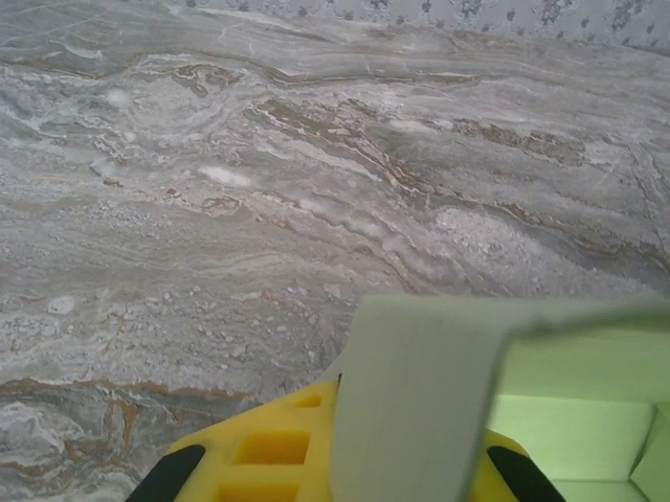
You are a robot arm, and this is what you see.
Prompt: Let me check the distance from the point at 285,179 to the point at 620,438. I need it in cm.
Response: ~21.8 cm

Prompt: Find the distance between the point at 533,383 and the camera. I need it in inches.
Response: ~5.7 in

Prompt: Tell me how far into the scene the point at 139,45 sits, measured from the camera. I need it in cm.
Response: ~33.9 cm

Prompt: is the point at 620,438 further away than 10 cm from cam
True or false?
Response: True

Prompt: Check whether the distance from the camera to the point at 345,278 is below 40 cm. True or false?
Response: True

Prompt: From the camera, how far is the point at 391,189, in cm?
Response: ~27.5 cm

